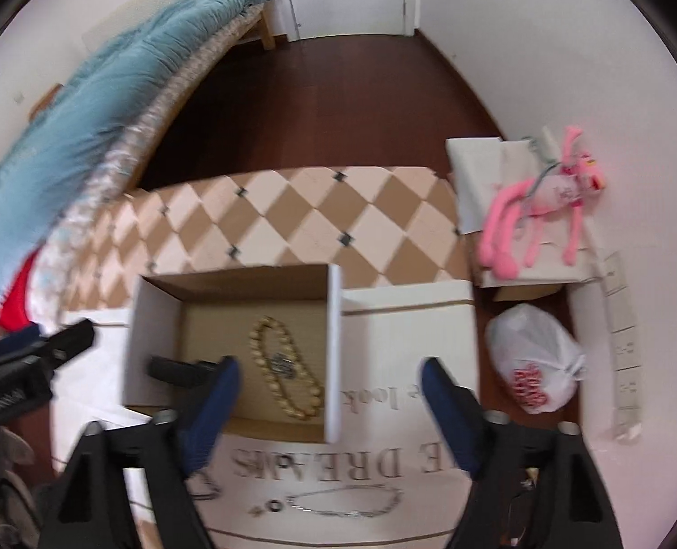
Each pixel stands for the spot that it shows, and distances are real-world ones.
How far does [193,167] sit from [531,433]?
126.9 cm

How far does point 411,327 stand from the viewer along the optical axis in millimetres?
240

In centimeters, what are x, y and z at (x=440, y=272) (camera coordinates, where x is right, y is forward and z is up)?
(10.0, 25.8, 0.3)

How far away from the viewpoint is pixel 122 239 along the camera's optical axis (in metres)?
0.314

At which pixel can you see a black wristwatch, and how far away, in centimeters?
(175, 370), 18.6 centimeters

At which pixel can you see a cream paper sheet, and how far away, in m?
(422, 332), 0.237 m

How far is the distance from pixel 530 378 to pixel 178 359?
0.621m

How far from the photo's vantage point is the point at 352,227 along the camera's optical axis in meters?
0.284

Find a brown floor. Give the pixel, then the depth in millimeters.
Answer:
[347, 94], 1115 millimeters

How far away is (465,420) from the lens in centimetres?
7.2

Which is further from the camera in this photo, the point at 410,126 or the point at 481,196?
the point at 410,126

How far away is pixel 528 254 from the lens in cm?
51.3

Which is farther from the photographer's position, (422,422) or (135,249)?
(135,249)

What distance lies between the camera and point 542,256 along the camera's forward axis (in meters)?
0.511

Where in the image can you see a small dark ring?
(275, 505)

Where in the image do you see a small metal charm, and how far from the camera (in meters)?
(287,372), 0.227 meters

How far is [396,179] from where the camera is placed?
30.5 cm

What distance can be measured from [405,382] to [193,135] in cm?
141.2

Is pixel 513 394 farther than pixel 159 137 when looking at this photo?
No

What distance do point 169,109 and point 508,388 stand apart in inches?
43.58

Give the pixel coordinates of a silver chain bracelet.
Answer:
[345,504]

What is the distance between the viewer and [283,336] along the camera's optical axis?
0.781ft

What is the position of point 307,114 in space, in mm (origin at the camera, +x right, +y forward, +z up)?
(-131, 1065, 707)
